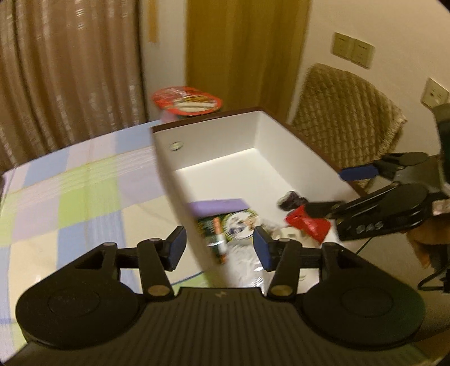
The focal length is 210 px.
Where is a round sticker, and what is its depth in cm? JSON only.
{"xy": [236, 225], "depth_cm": 33.9}
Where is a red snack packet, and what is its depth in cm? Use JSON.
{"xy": [308, 224], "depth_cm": 30.0}
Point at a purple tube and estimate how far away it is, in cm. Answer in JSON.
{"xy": [216, 207], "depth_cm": 35.4}
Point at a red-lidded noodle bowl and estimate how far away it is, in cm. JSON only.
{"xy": [187, 101], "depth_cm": 48.3}
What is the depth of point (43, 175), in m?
0.40
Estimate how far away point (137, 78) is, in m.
1.19
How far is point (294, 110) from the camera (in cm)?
86.4
